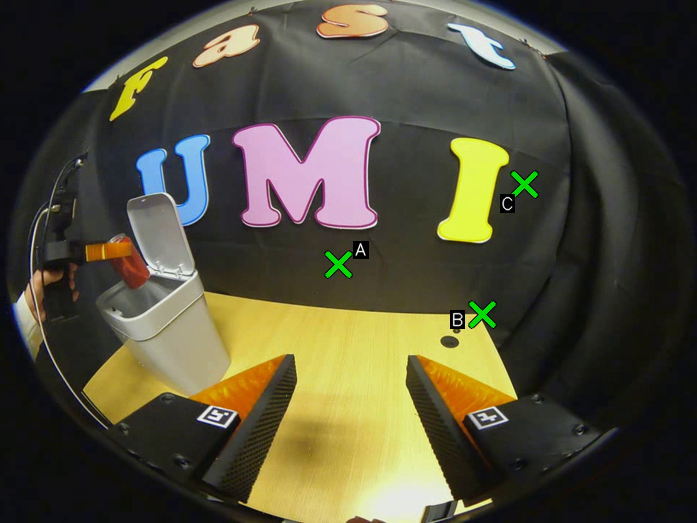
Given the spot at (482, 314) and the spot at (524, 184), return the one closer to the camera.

The spot at (524, 184)

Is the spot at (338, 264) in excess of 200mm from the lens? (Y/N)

Y

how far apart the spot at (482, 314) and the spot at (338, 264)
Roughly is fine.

Approx. 408mm

